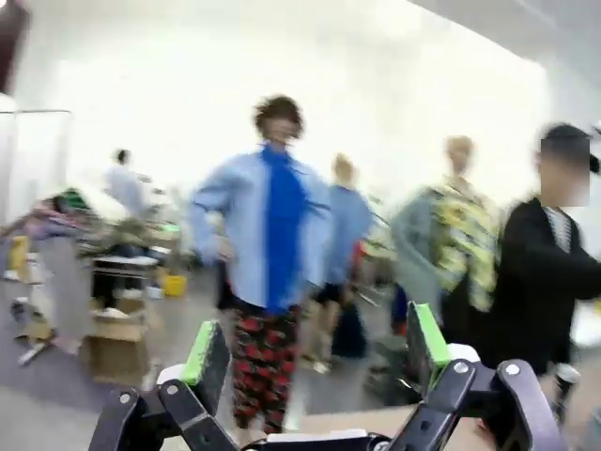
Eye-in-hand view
**Compared with the spot at pixel x=231, y=73, is the spot at pixel x=211, y=231 farther from the camera?**
nope

**Compared with the spot at pixel x=280, y=29, is the spot at pixel x=108, y=328 farther from the camera?**
nope

**Compared with the spot at pixel x=378, y=192, is the spot at pixel x=575, y=247 farther from the camera?**
nope

**What distance is the spot at pixel x=59, y=213 from the camera at? Reply in plain English.**
The depth at the spot at pixel x=59, y=213 is 156 cm.

**Distance, the spot at pixel x=575, y=247 to the spot at pixel x=280, y=29? Reply in plain English.**
In the real scene, the spot at pixel x=575, y=247 and the spot at pixel x=280, y=29 are separated by 400 cm, point to point.

